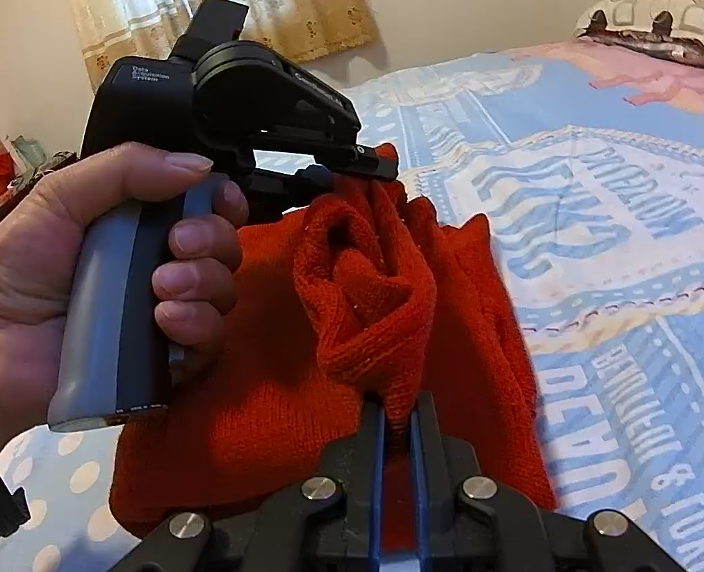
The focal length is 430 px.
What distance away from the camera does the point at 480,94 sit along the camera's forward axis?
66.5 centimetres

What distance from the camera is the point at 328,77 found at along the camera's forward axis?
6.535ft

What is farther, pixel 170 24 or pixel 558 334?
pixel 170 24

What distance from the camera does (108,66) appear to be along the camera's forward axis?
1853mm

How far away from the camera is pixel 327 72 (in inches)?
77.93

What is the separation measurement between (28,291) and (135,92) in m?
0.082

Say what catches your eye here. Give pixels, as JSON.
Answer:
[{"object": "red garment", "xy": [388, 288]}]

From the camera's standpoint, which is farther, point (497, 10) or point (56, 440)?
point (497, 10)

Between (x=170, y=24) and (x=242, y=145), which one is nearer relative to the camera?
(x=242, y=145)

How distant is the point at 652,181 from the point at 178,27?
2243 millimetres

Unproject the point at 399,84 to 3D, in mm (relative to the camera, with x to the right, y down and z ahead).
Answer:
(110, -498, 972)

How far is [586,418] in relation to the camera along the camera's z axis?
164 millimetres

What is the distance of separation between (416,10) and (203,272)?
7.020 feet

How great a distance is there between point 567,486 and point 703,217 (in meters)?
0.243

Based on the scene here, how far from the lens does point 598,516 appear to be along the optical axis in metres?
0.058

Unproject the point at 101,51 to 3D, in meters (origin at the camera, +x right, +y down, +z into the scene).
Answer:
(-1.412, -1.279, 1.804)

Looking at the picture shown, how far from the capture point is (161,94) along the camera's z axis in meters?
0.140

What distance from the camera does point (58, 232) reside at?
128mm
